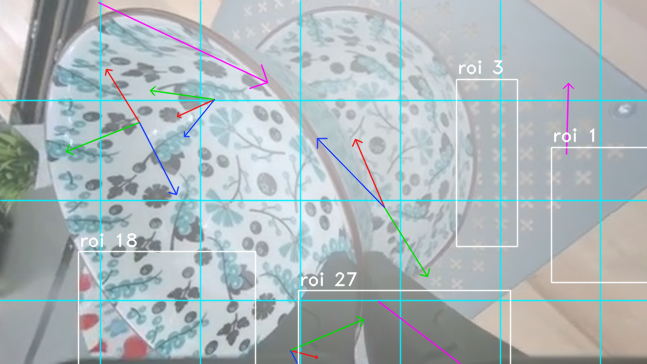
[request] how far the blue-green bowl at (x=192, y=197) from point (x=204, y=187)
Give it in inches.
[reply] That's roughly 0.3 in.
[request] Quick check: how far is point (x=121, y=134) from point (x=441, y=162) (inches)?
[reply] About 4.9 in.
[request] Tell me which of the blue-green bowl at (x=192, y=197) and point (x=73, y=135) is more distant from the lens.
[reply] Farther: the blue-green bowl at (x=192, y=197)
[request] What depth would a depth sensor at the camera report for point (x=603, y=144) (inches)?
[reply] About 7.1 in from the camera.
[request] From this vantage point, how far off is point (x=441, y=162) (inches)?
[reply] I'd estimate 7.1 in.
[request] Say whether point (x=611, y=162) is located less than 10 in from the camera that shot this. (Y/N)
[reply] Y.
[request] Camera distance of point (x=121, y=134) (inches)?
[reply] I'd say 5.9 in.
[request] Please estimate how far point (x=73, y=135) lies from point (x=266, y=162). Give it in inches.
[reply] Looks like 2.5 in.
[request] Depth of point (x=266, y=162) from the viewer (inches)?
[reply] Roughly 6.0 in.
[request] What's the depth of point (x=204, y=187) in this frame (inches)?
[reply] Roughly 6.5 in.
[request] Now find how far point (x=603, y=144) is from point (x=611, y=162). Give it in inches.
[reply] They're about 0.3 in apart.
